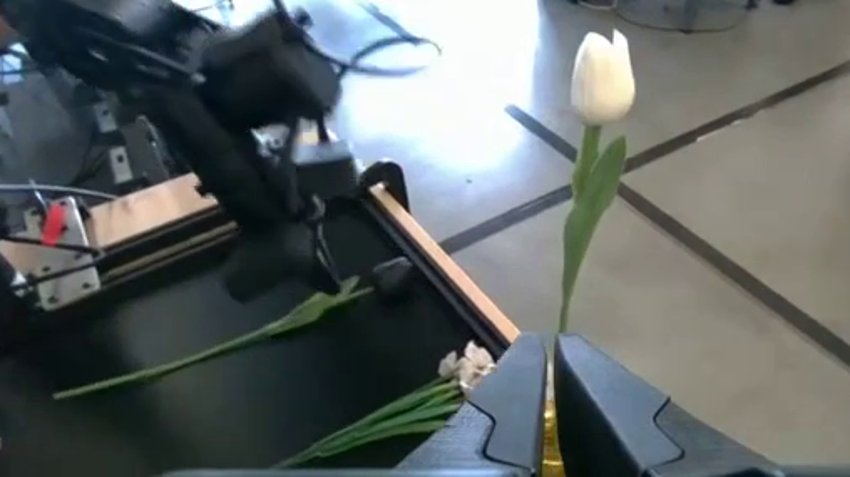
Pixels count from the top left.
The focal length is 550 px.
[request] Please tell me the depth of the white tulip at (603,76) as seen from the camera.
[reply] 27.3 cm from the camera.
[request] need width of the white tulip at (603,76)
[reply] Something like 3.2 cm.
